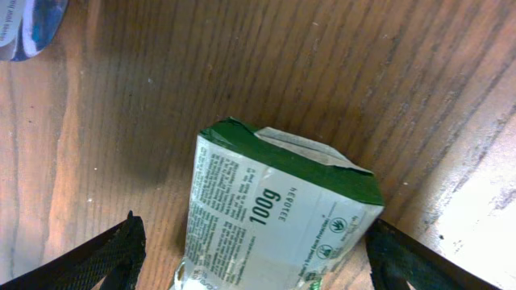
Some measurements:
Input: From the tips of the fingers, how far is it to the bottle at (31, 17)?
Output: approx 4.9in
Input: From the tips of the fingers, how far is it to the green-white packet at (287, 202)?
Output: approx 1.2in
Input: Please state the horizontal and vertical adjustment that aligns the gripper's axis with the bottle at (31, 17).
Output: left by 3.6in and up by 2.9in
